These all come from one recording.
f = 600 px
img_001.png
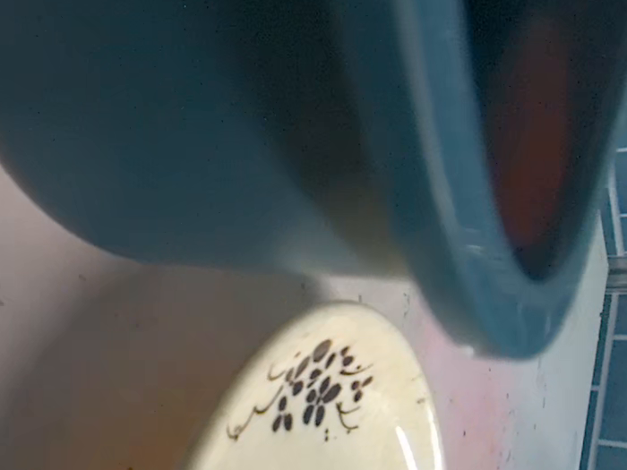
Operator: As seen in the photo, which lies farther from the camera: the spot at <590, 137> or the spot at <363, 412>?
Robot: The spot at <363, 412>
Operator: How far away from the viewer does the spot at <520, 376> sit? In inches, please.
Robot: 18.6 in
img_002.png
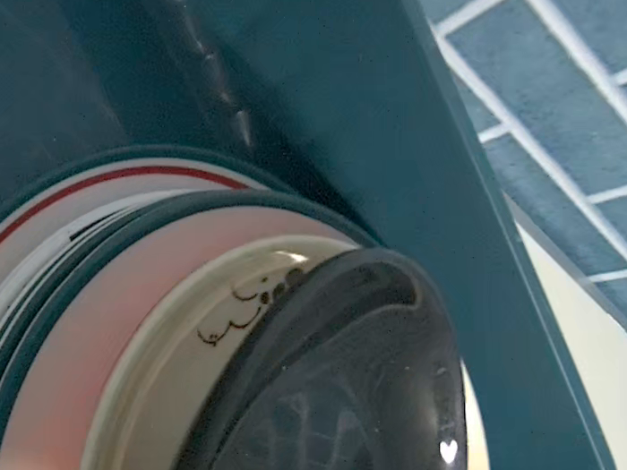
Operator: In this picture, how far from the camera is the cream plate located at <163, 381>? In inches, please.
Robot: 5.4 in
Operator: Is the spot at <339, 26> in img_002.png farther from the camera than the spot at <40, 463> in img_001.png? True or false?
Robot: True
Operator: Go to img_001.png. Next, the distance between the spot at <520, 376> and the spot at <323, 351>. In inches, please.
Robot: 14.5 in
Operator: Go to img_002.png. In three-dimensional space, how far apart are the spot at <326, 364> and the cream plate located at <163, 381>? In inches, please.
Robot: 1.5 in
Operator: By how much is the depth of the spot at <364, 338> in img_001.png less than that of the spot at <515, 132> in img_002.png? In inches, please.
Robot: 8.6 in
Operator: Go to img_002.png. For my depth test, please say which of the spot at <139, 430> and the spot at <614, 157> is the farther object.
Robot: The spot at <614, 157>
